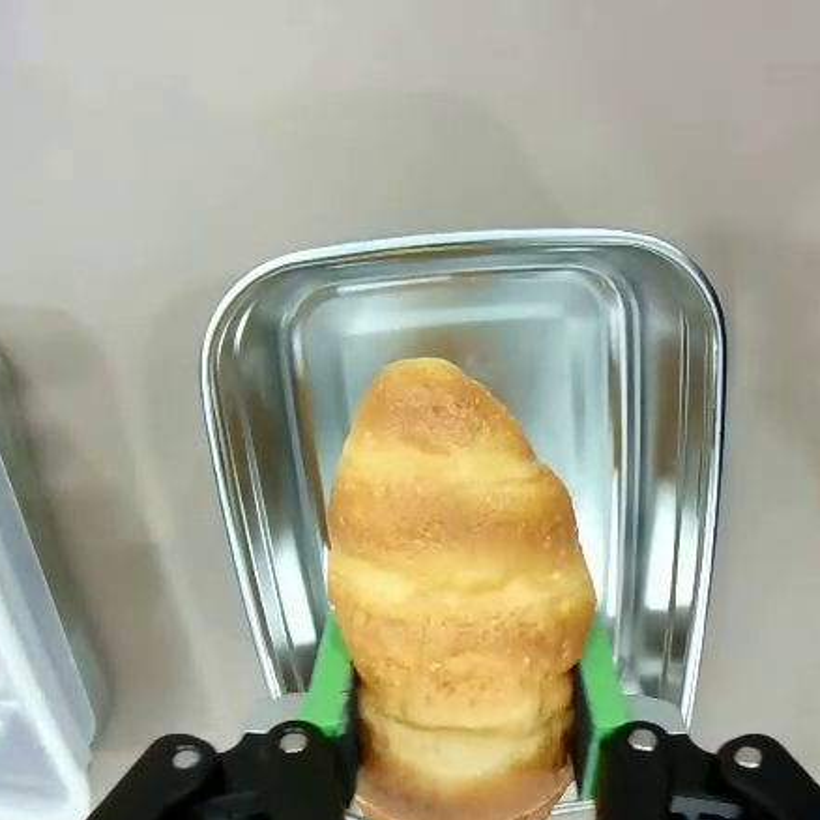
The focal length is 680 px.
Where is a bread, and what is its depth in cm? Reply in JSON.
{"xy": [459, 581], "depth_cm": 11.2}
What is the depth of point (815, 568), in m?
0.246
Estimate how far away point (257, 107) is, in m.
0.180
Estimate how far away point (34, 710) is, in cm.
17.9
